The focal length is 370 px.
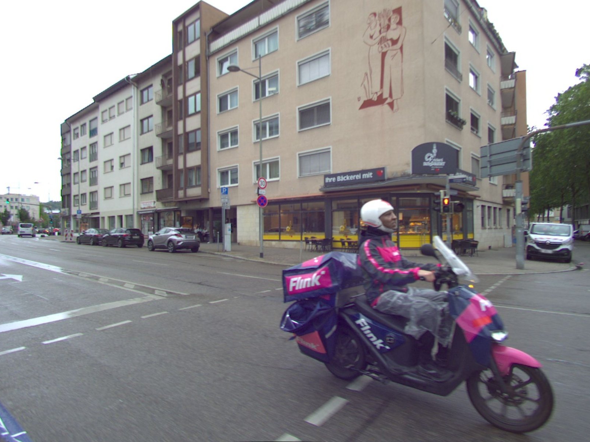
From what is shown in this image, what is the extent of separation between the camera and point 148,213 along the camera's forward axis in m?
34.5

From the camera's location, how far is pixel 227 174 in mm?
28107

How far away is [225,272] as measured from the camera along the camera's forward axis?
1226 centimetres

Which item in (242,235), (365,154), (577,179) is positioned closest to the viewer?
(365,154)

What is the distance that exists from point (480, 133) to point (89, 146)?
140 ft

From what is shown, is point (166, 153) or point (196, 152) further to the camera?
point (166, 153)

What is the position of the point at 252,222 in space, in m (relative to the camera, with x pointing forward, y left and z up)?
(25.60, 2.99, -0.10)

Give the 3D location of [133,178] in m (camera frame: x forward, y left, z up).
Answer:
(36.76, 16.47, 4.18)

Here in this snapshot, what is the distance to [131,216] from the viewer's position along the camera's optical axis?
3707 cm

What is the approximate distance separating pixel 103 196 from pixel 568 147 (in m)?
54.5

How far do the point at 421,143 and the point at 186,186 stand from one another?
20.1 meters

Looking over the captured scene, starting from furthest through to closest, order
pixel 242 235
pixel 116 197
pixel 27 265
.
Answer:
pixel 116 197 → pixel 242 235 → pixel 27 265

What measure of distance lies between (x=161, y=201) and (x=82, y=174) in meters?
21.6

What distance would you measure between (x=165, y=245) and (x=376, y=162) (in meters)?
13.1

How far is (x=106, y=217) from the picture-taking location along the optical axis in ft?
135

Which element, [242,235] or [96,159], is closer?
[242,235]

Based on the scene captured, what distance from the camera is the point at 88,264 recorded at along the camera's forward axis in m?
14.1

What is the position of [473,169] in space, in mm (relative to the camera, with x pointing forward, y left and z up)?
(24407, -11559, 3268)

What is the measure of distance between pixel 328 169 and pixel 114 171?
28.7 meters

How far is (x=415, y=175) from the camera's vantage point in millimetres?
16289

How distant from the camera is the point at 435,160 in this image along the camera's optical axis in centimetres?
1662

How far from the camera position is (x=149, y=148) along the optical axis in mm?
35157

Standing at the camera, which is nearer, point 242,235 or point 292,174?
point 292,174
